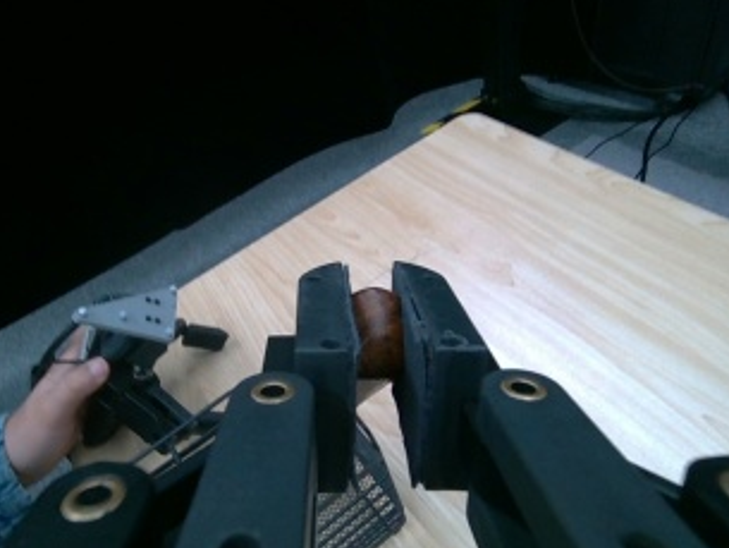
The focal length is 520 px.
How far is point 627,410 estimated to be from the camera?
0.387m

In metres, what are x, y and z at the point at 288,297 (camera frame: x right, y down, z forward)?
(-0.079, 0.024, 0.528)

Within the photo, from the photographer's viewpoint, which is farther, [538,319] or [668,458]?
[538,319]

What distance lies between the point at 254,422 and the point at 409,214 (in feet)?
1.724

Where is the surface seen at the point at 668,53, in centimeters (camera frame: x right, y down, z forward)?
(83.7, -61.0, 149.1)

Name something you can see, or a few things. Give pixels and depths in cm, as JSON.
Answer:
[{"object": "knife handle", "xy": [378, 331], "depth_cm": 9.5}]

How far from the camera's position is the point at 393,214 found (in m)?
0.583

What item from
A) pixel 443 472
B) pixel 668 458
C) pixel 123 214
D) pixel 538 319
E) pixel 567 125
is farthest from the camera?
pixel 567 125

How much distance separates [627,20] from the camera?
1.469 meters

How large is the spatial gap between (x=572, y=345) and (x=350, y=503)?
0.706ft

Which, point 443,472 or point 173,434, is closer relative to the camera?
point 443,472

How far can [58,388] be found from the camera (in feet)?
1.185

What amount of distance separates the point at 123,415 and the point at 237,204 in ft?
4.346

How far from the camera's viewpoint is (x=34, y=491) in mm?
362

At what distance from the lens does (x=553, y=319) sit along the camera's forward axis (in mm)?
450

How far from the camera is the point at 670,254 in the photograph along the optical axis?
18.61 inches

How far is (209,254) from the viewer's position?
59.27 inches

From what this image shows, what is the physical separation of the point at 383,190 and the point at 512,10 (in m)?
1.163
